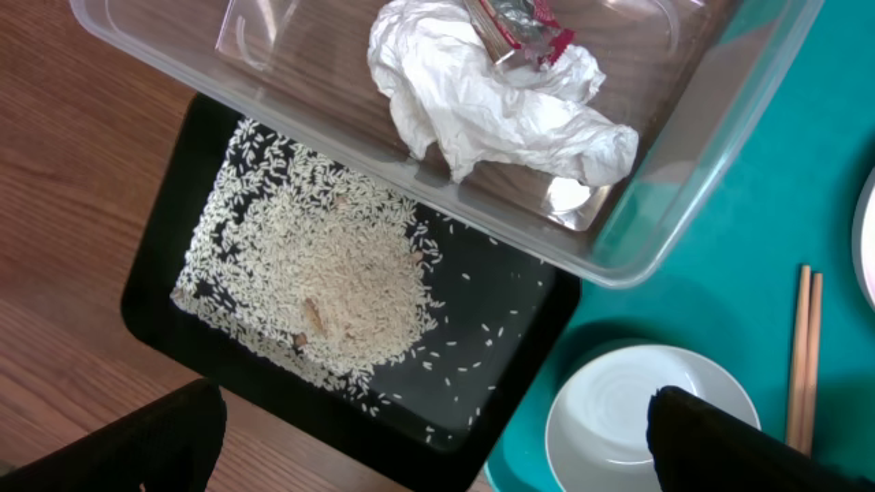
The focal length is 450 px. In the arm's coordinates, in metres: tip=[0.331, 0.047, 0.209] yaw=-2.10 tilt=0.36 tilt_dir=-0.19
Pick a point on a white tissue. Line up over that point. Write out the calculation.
White tissue: pixel (512, 116)
Spot straight below the gripper: (476, 259)
Gap right in the picture ≈ 0.020 m
Gap up in the picture ≈ 0.087 m
Picture right, in the arm's axes = (cos(yaw), sin(yaw)) = (cos(-2.10), sin(-2.10)) = (-0.505, -0.863)
Picture up, in the arm's axes = (-sin(yaw), cos(yaw)) = (0.863, -0.505)
Move = gap right × picture right + gap up × picture up = 0.020 × (-0.505, -0.863) + 0.087 × (0.863, -0.505) = (0.065, -0.061) m
New position = tip + move = (0.331, 0.047) + (0.065, -0.061) = (0.396, -0.014) m
Distance to move = √(0.065² + (-0.061)²) = 0.089 m
Lined up already (within 0.02 m)? 0.089 ≥ 0.02, so no
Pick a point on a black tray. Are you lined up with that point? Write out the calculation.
Black tray: pixel (439, 465)
Spot straight below the gripper: (476, 259)
Gap right in the picture ≈ -0.023 m
Gap up in the picture ≈ -0.153 m
Picture right, in the arm's axes = (cos(yaw), sin(yaw)) = (cos(-2.10), sin(-2.10)) = (-0.505, -0.863)
Picture up, in the arm's axes = (-sin(yaw), cos(yaw)) = (0.863, -0.505)
Move = gap right × picture right + gap up × picture up = -0.023 × (-0.505, -0.863) + (-0.153) × (0.863, -0.505) = (-0.120, 0.097) m
New position = tip + move = (0.331, 0.047) + (-0.120, 0.097) = (0.211, 0.144) m
Distance to move = √((-0.120)² + 0.097²) = 0.154 m
Lined up (within 0.02 m)? 0.154 ≥ 0.02, so no
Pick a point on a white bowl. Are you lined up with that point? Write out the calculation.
White bowl: pixel (599, 458)
Spot straight below the gripper: (476, 259)
Gap right in the picture ≈ 0.090 m
Gap up in the picture ≈ -0.138 m
Picture right, in the arm's axes = (cos(yaw), sin(yaw)) = (cos(-2.10), sin(-2.10)) = (-0.505, -0.863)
Picture up, in the arm's axes = (-sin(yaw), cos(yaw)) = (0.863, -0.505)
Move = gap right × picture right + gap up × picture up = 0.090 × (-0.505, -0.863) + (-0.138) × (0.863, -0.505) = (-0.165, -0.008) m
New position = tip + move = (0.331, 0.047) + (-0.165, -0.008) = (0.166, 0.039) m
Distance to move = √((-0.165)² + (-0.008)²) = 0.165 m
Lined up (within 0.02 m)? 0.165 ≥ 0.02, so no
